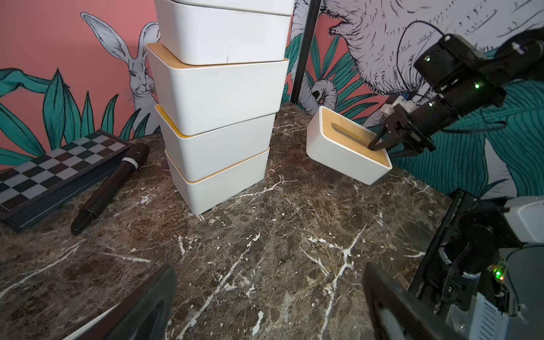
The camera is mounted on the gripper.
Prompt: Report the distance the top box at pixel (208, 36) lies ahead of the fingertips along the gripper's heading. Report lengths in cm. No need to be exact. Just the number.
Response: 22

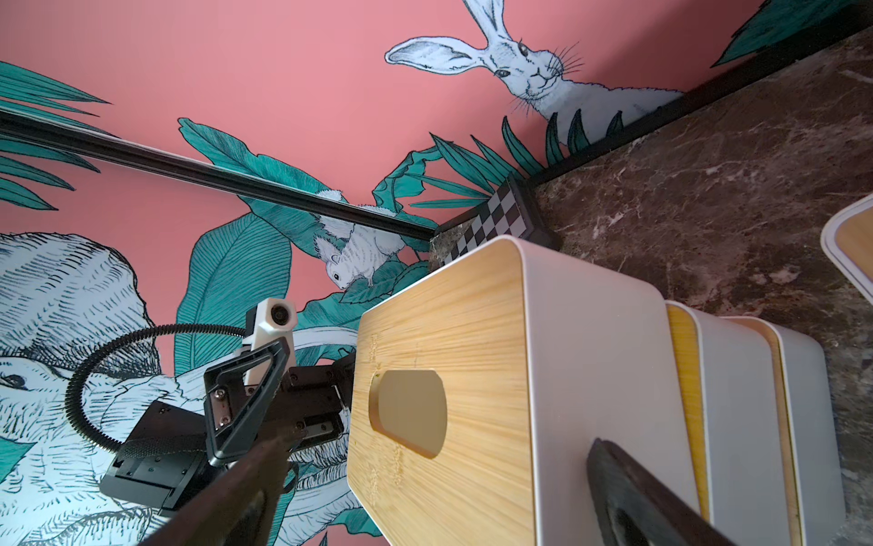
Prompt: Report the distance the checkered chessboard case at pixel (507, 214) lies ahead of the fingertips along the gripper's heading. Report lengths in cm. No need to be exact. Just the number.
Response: 43

